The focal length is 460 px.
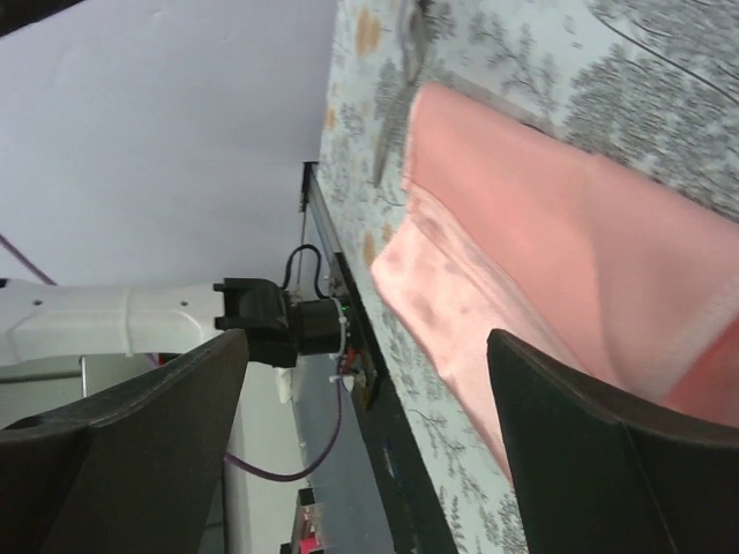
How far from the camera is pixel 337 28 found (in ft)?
1.781

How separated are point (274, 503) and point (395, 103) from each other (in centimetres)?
215.1

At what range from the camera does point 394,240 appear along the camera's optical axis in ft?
1.081

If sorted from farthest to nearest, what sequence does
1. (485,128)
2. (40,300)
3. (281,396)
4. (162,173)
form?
(281,396)
(162,173)
(40,300)
(485,128)

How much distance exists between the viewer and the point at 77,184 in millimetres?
641

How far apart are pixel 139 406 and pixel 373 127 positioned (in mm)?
393

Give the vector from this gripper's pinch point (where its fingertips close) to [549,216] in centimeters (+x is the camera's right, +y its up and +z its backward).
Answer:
(7.8, 4.7, -4.5)

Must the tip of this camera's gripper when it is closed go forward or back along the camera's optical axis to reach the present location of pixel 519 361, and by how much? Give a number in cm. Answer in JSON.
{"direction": "back", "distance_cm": 3.3}

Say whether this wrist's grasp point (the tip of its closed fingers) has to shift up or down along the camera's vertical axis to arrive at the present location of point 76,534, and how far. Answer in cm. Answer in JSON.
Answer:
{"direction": "down", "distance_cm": 1.8}

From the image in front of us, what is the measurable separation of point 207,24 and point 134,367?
811 mm

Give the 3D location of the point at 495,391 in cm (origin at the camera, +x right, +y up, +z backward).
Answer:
(3.8, -3.3, -13.7)

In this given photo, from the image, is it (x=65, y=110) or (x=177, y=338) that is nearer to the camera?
(x=177, y=338)

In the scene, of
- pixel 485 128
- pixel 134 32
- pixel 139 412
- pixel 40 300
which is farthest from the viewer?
pixel 134 32

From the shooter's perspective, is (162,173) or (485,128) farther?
(162,173)

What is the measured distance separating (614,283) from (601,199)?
0.031m

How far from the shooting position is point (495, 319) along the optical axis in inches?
9.43

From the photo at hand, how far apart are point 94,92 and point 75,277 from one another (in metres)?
0.320

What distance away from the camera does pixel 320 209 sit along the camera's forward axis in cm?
67.4

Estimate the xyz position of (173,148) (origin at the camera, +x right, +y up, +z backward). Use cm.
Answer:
(-28.1, 19.1, -64.5)

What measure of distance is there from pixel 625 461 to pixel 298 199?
72.8cm

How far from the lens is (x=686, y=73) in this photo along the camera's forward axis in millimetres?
145

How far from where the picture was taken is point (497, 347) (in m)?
0.136

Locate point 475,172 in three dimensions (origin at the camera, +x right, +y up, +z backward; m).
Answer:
(0.056, 0.059, -0.243)

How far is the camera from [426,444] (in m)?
0.345

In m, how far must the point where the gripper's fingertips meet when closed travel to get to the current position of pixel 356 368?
0.360

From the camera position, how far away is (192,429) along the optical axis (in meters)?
0.103

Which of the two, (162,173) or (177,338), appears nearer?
(177,338)
